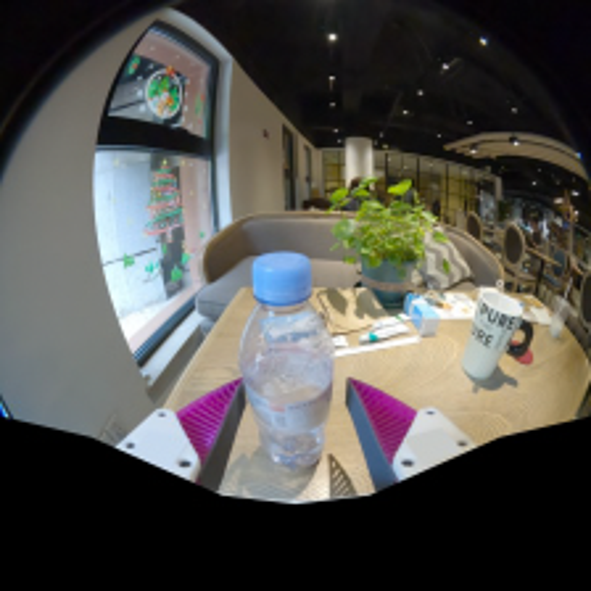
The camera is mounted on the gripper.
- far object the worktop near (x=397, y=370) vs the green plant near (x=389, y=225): green plant
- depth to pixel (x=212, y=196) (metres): 1.59
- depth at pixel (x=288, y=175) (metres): 4.01
